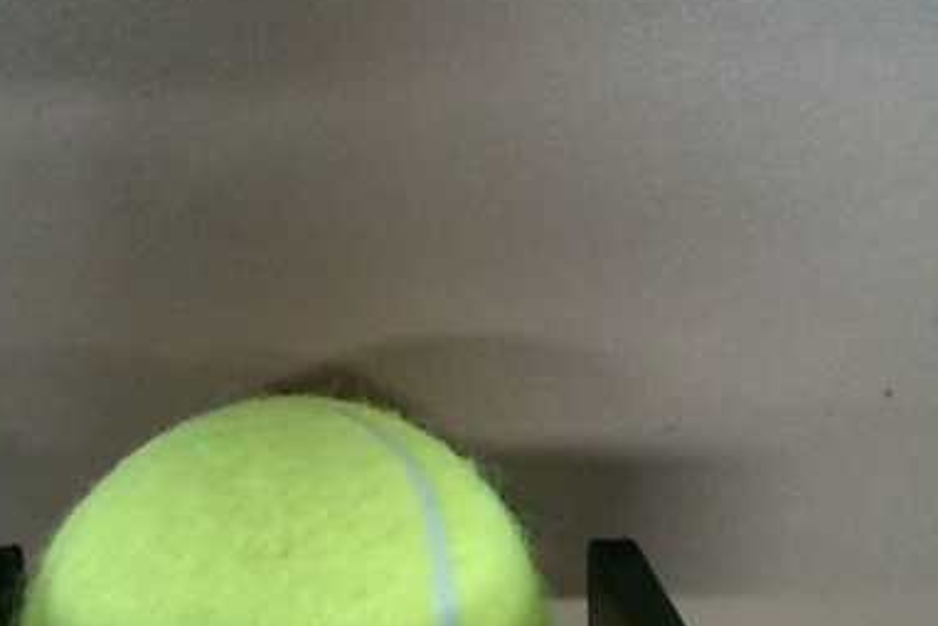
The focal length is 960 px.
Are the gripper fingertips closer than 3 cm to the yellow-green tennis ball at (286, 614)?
no

